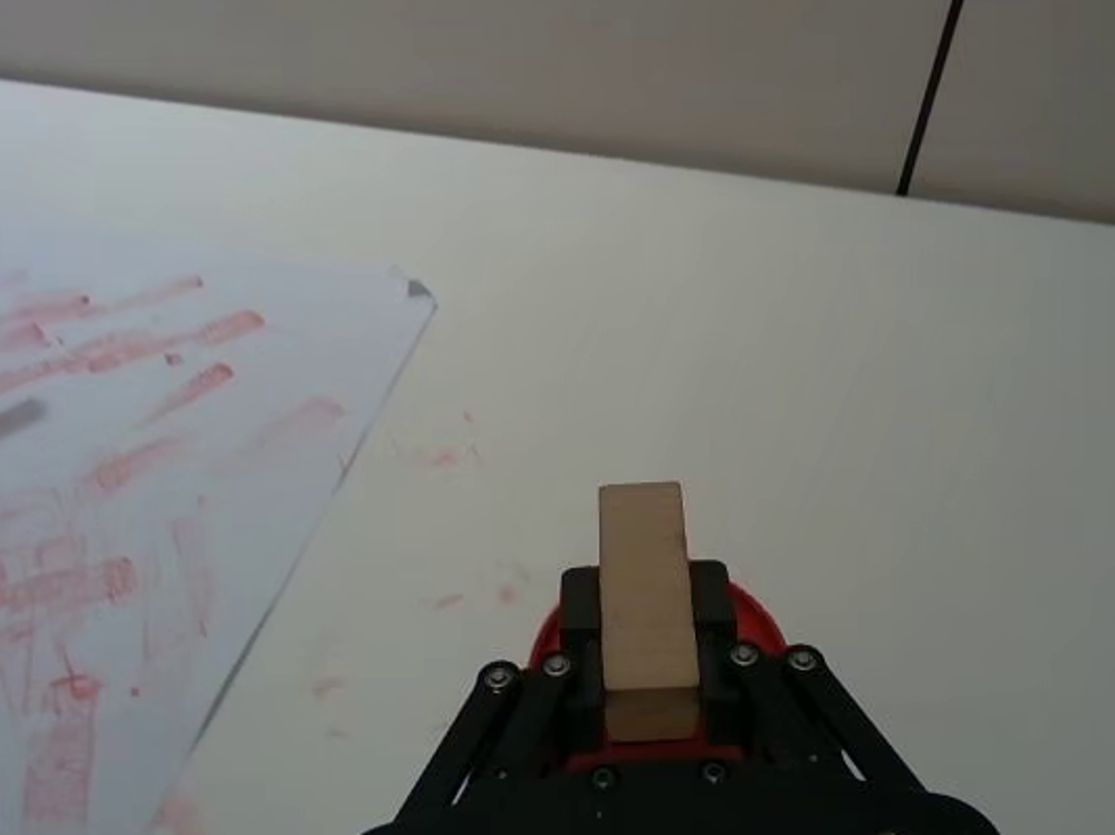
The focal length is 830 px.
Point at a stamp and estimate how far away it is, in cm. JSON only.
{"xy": [644, 598], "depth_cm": 15.5}
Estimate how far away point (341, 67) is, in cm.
37.6
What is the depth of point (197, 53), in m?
0.38
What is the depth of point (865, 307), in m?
0.31
